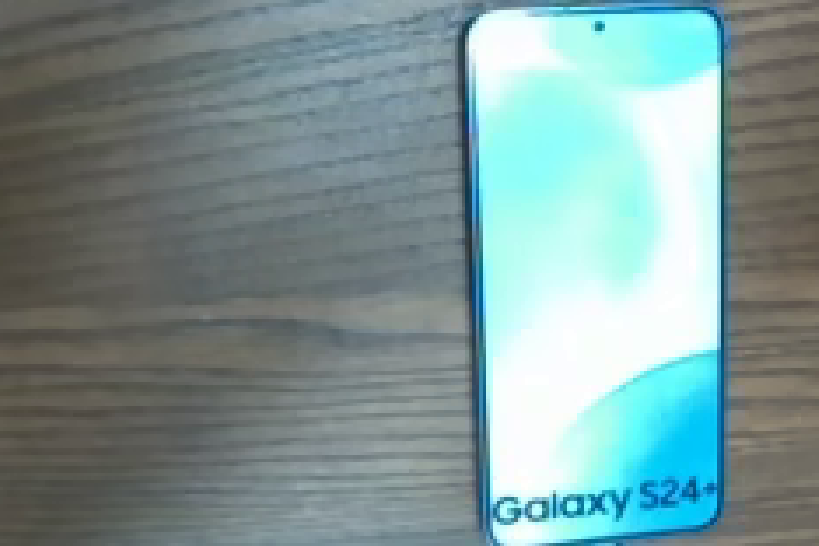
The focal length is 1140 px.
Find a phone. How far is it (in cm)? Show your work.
Pixel: (593, 78)
Endpoints: (595, 8), (595, 540)
Size in the image = 540 - 8 = 532 px
Real size: about 15.6 cm
Distance from the camera = focal length * real size / size in the image = 1140 * 15.6 / 532 = 33.4 cm
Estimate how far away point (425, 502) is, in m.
0.34
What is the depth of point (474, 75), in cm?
31.4
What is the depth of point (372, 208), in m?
0.32
